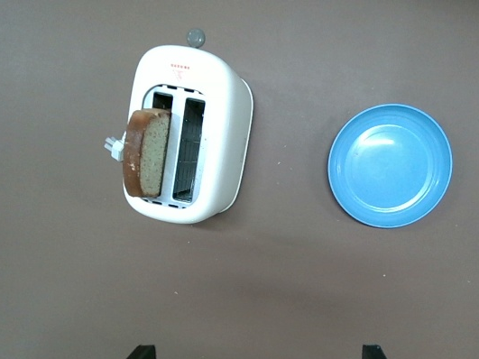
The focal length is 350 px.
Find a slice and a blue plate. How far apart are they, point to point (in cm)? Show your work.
Slice: pixel (148, 128), depth ~ 38.4 cm
Blue plate: pixel (391, 155), depth ~ 57.2 cm
Difference across the image ~ 32.6 cm
Depth difference = 57.2 - 38.4 = 18.8 cm
Distance = sqrt(difference across the image**2 + depth difference**2) = sqrt(32.6**2 + 18.8**2) = 37.6 cm
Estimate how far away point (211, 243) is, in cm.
62.7
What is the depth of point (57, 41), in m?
0.58
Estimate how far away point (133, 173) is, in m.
0.38
